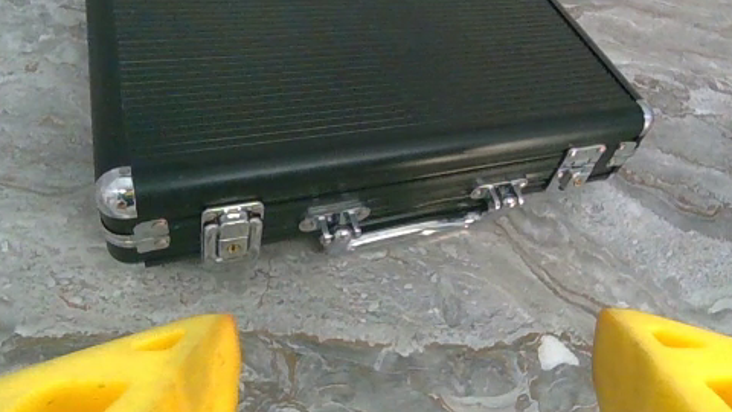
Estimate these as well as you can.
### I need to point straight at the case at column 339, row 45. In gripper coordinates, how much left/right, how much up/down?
left: 4.0 cm; down: 3.3 cm

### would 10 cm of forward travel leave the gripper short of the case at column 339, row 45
yes

